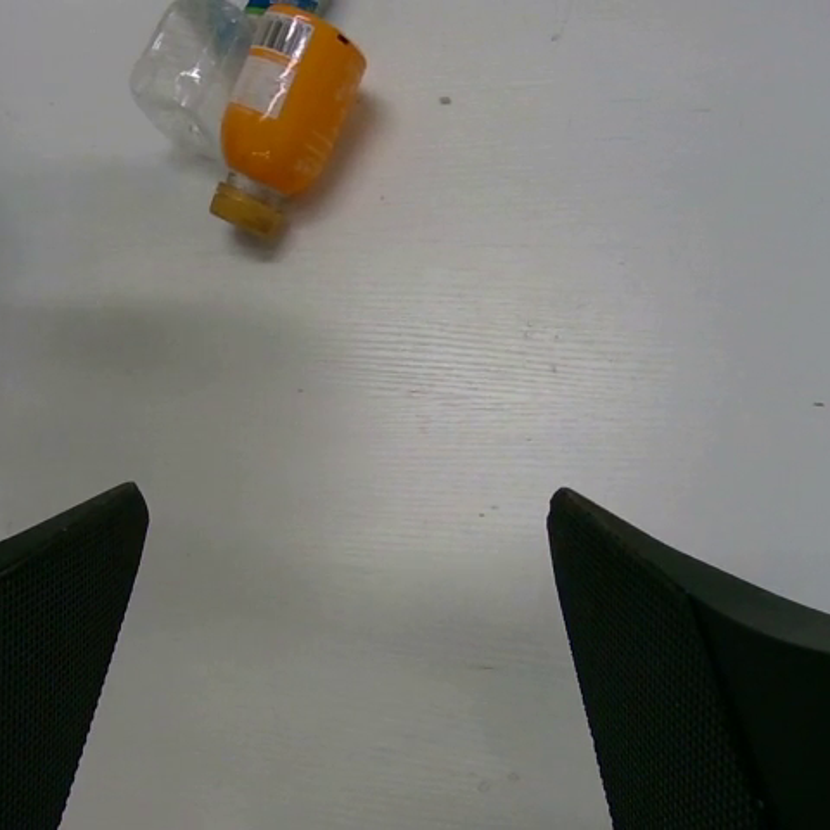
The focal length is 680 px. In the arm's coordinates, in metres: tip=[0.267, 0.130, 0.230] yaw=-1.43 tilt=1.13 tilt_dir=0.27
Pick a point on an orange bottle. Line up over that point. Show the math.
Orange bottle: at (282, 106)
Where the gripper would land: (465, 547)
Gap right in the image ~ -0.085 m
Gap up in the image ~ 0.230 m
Image right, in the arm's axes = (cos(yaw), sin(yaw)) = (cos(-1.43), sin(-1.43)) = (0.140, -0.990)
Image up, in the arm's axes = (-sin(yaw), cos(yaw)) = (0.990, 0.140)
Move = gap right * image right + gap up * image up = -0.085 * (0.140, -0.990) + 0.230 * (0.990, 0.140) = (0.216, 0.116) m
Target = tip + move = (0.267, 0.130) + (0.216, 0.116) = (0.483, 0.246) m
Length of the move = sqrt(0.216**2 + 0.116**2) = 0.245 m
Already lined up (within 0.02 m)? 0.245 >= 0.02, so no
